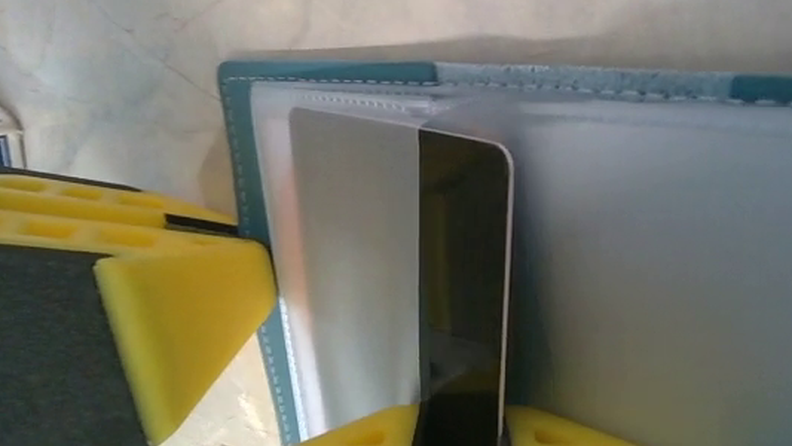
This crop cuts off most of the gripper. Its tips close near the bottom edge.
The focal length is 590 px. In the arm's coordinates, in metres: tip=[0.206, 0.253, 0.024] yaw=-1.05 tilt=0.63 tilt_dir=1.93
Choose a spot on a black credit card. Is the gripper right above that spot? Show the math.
Black credit card: at (465, 289)
Where the gripper would land: (460, 436)
Offset right in the image: about 0.000 m
Offset up in the image: about 0.026 m
Image right, in the arm's axes = (cos(yaw), sin(yaw)) = (cos(-1.05), sin(-1.05)) = (0.498, -0.867)
Image up, in the arm's axes = (-sin(yaw), cos(yaw)) = (0.867, 0.498)
Move = offset right * image right + offset up * image up = 0.000 * (0.498, -0.867) + 0.026 * (0.867, 0.498) = (0.023, 0.013) m
Goal = tip + move = (0.206, 0.253) + (0.023, 0.013) = (0.229, 0.266) m
Distance to move = sqrt(0.023^2 + 0.013^2) = 0.026 m
Lined up (within 0.02 m)? 0.026 >= 0.02, so no
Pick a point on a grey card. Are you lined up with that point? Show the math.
Grey card: at (355, 275)
Where the gripper would land: (460, 436)
Offset right in the image: about -0.032 m
Offset up in the image: about 0.015 m
Image right, in the arm's axes = (cos(yaw), sin(yaw)) = (cos(-1.05), sin(-1.05)) = (0.498, -0.867)
Image up, in the arm's axes = (-sin(yaw), cos(yaw)) = (0.867, 0.498)
Move = offset right * image right + offset up * image up = -0.032 * (0.498, -0.867) + 0.015 * (0.867, 0.498) = (-0.003, 0.035) m
Goal = tip + move = (0.206, 0.253) + (-0.003, 0.035) = (0.203, 0.288) m
Distance to move = sqrt((-0.003)^2 + 0.035^2) = 0.035 m
Lined up (within 0.02 m)? 0.035 >= 0.02, so no
